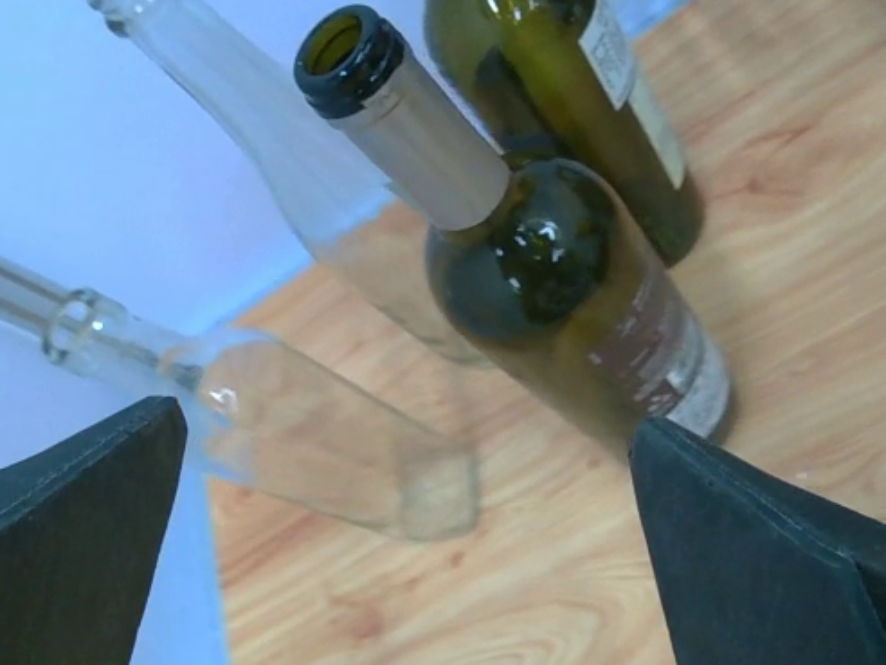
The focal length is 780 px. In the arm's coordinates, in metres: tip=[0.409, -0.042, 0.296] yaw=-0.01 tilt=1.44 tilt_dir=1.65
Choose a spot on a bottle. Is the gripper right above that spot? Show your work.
Bottle: at (551, 289)
Where the gripper would land: (754, 641)
Offset right in the image ≈ -0.001 m
Offset up in the image ≈ 0.079 m
Image right, in the arm's axes = (cos(yaw), sin(yaw)) = (cos(-0.01), sin(-0.01)) = (1.000, -0.010)
Image up, in the arm's axes = (-sin(yaw), cos(yaw)) = (0.010, 1.000)
Move = offset right · image right + offset up · image up = -0.001 · (1.000, -0.010) + 0.079 · (0.010, 1.000) = (0.000, 0.079) m
New position = tip + move = (0.409, -0.042) + (0.000, 0.079) = (0.409, 0.037) m
Length of the move = √(0.000² + 0.079²) = 0.079 m
Lined up (within 0.02 m)? 0.079 ≥ 0.02, so no
